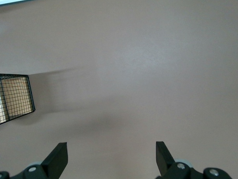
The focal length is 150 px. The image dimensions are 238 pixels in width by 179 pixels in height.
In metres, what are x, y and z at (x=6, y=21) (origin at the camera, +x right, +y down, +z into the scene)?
(-0.470, -0.284, 0.628)

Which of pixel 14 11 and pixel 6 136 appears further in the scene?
pixel 6 136

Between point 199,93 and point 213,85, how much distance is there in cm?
6.6

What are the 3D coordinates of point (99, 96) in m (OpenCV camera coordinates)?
(-0.082, 0.029, 0.639)

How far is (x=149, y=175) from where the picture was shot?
2.172ft

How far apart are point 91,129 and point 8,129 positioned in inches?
14.74

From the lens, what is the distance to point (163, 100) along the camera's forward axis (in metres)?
0.63

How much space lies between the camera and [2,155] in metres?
0.68

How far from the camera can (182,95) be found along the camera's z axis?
2.046ft

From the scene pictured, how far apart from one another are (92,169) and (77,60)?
1.578 ft

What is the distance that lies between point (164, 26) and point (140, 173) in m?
0.64

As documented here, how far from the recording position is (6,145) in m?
0.68

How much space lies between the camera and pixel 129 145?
2.142 ft

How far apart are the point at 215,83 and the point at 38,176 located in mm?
692

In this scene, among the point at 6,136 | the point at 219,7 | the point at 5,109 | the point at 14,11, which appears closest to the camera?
the point at 5,109

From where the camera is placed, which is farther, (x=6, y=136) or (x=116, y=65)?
(x=6, y=136)

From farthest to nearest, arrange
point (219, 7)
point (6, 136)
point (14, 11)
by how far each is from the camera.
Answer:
point (6, 136) → point (14, 11) → point (219, 7)

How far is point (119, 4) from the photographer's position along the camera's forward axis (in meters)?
0.60

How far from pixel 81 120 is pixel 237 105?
66.8 cm

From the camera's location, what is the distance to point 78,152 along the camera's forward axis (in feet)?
2.19

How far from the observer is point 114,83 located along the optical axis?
0.63 metres

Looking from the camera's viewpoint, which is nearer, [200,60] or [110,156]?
[200,60]

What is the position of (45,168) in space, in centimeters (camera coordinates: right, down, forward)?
(-5.6, 5.9, 11.3)
